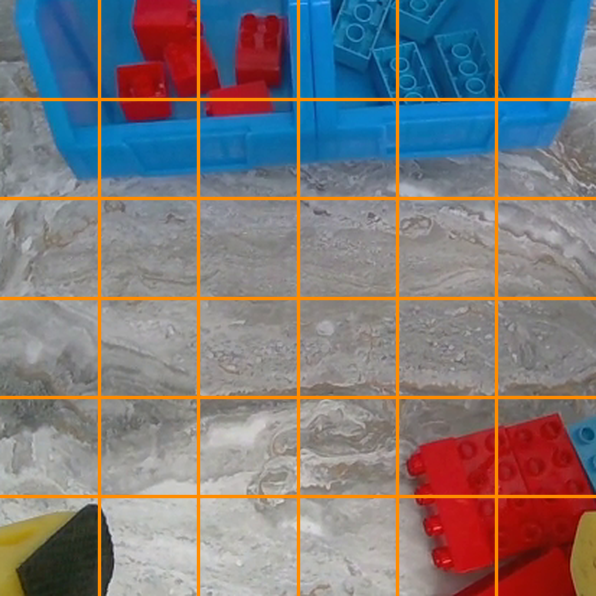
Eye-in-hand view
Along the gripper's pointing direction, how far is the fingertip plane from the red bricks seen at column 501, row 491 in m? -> 0.161
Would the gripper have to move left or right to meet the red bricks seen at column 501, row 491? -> right
